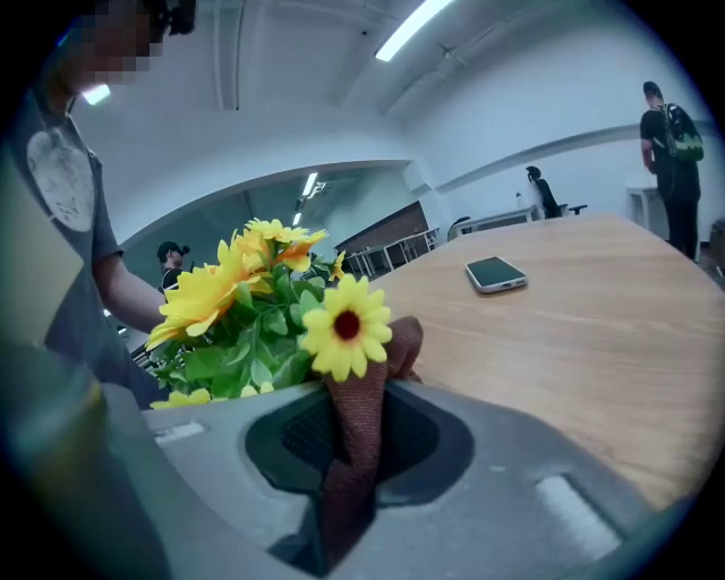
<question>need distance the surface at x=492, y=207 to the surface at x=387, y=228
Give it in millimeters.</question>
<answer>2601 millimeters</answer>
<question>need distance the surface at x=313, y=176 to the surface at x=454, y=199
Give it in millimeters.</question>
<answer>3036 millimeters</answer>
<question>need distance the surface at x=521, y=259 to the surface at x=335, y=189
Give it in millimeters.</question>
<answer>5592 millimeters</answer>
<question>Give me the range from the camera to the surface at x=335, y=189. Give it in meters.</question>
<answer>4.789 meters</answer>
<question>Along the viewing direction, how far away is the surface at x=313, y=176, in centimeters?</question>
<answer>334.5 centimeters</answer>
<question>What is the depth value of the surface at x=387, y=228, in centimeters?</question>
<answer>438.9 centimeters</answer>
